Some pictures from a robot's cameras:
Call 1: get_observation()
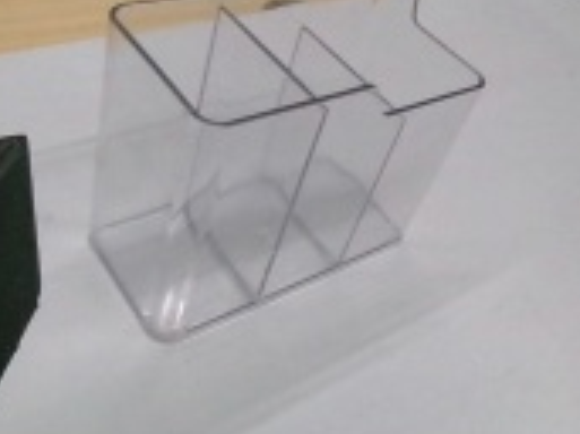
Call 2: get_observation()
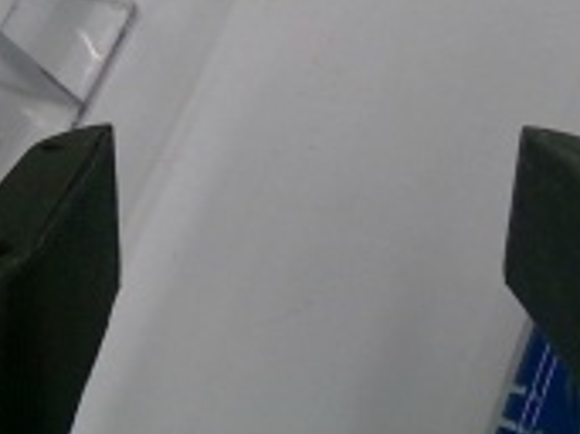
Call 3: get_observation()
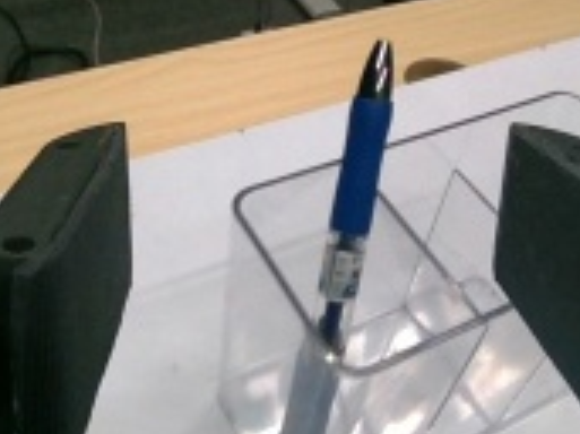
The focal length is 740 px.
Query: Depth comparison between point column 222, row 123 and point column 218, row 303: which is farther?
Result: point column 222, row 123
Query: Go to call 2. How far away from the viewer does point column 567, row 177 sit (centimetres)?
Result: 9 centimetres
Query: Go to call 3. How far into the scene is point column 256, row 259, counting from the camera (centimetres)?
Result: 18 centimetres
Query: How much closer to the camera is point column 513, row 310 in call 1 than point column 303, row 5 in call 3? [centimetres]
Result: 125 centimetres
